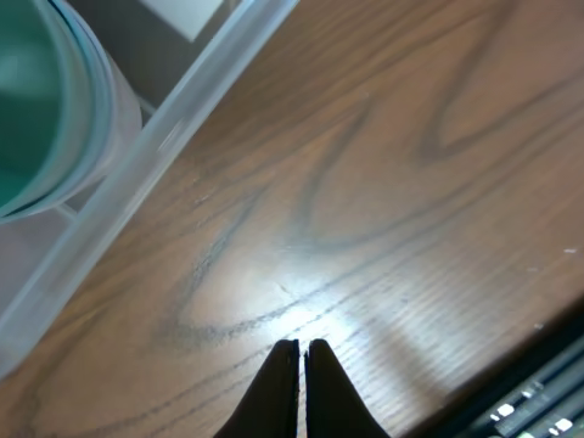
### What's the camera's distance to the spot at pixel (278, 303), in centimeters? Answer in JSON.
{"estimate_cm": 24.4}

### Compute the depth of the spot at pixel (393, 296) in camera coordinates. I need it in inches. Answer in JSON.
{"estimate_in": 10.0}

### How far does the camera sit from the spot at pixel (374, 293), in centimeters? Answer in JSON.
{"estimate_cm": 25.2}

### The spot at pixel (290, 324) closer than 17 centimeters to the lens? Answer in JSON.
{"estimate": false}

